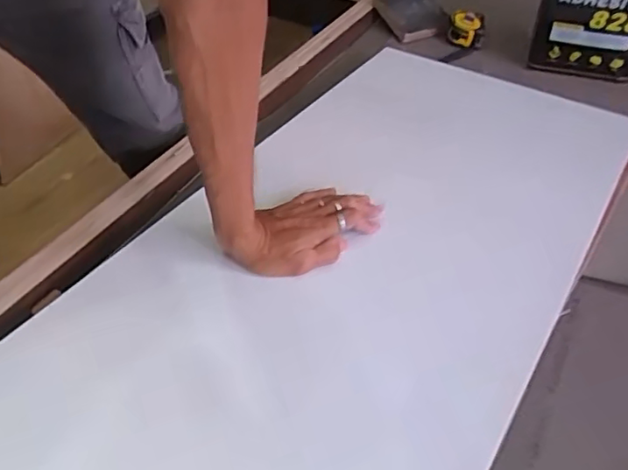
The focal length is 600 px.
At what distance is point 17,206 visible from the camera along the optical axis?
1.377 m

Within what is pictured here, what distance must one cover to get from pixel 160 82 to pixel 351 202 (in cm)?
29.4

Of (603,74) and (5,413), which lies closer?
(5,413)

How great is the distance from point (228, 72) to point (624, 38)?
802mm

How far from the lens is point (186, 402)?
1.710 ft

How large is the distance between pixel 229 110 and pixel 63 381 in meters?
0.286

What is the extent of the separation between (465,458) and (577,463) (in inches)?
21.51

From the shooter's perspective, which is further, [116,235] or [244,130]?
[116,235]

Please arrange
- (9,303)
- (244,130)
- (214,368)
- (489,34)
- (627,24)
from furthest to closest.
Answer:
(489,34), (627,24), (9,303), (214,368), (244,130)

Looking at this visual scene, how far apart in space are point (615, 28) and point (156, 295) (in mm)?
843

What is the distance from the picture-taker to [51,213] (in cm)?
140.3

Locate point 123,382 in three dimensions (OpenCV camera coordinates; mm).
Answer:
(-169, 131, 536)

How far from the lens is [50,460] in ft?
1.653

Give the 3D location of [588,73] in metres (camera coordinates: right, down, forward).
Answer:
(0.453, -0.267, 0.992)

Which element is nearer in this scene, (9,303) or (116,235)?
(9,303)

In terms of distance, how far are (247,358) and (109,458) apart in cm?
13.9

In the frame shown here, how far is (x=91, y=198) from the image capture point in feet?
4.736

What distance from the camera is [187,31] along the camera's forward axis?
41.1cm

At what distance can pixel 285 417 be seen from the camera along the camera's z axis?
0.511 metres

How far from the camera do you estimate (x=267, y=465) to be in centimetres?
48.6

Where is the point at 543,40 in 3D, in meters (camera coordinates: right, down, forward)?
(0.390, -0.331, 1.013)

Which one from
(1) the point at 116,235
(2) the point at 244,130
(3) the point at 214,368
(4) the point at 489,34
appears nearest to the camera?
(2) the point at 244,130

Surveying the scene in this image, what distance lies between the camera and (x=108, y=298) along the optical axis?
0.585 meters
